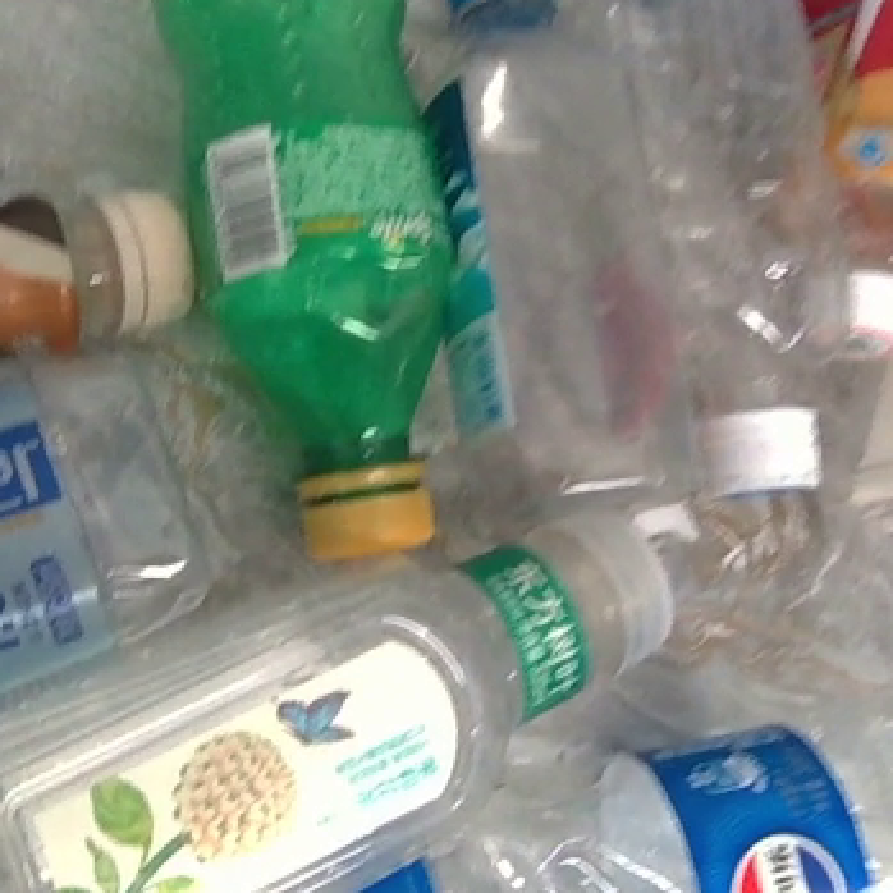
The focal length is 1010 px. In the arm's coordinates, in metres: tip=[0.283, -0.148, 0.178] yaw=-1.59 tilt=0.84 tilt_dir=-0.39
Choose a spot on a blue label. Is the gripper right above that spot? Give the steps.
Blue label: at (779, 855)
Going straight down, the gripper lands at: (265, 727)
Gap right in the image ≈ 0.114 m
Gap up in the image ≈ -0.027 m
Image right, in the arm's axes = (cos(yaw), sin(yaw)) = (cos(-1.59), sin(-1.59)) = (-0.019, -1.000)
Image up, in the arm's axes = (-sin(yaw), cos(yaw)) = (1.000, -0.019)
Move = gap right × image right + gap up × image up = 0.114 × (-0.019, -1.000) + (-0.027) × (1.000, -0.019) = (-0.029, -0.113) m
New position = tip + move = (0.283, -0.148) + (-0.029, -0.113) = (0.254, -0.261) m
Distance to move = √((-0.029)² + (-0.113)²) = 0.117 m
Lined up (within 0.02 m)? 0.117 ≥ 0.02, so no
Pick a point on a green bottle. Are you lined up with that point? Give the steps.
Green bottle: at (318, 211)
Going straight down, the gripper lands at: (265, 727)
Gap right in the image ≈ 0.005 m
Gap up in the image ≈ 0.105 m
Image right, in the arm's axes = (cos(yaw), sin(yaw)) = (cos(-1.59), sin(-1.59)) = (-0.019, -1.000)
Image up, in the arm's axes = (-sin(yaw), cos(yaw)) = (1.000, -0.019)
Move = gap right × image right + gap up × image up = 0.005 × (-0.019, -1.000) + 0.105 × (1.000, -0.019) = (0.105, -0.007) m
New position = tip + move = (0.283, -0.148) + (0.105, -0.007) = (0.388, -0.155) m
Distance to move = √(0.105² + (-0.007)²) = 0.105 m
Lined up (within 0.02 m)? 0.105 ≥ 0.02, so no
